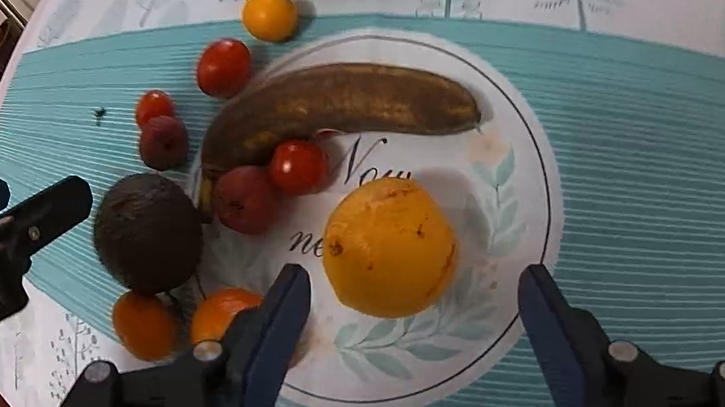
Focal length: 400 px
Query: How far away does the white plate sit from the point where this was shot?
Result: 0.189 meters
Query: Which one is farther, camera-wise: the lychee or the avocado?
Result: The lychee
Query: Depth reading at the cherry tomato?
Result: 0.182 meters
Query: how far between the white plate at [517, 173] and the lychee at [164, 141]
Result: 0.192 meters
Query: Do you know how wide the cherry tomato is?
Result: 0.029 meters
Query: Find the distance between the brown banana and the camera.
Result: 0.179 meters
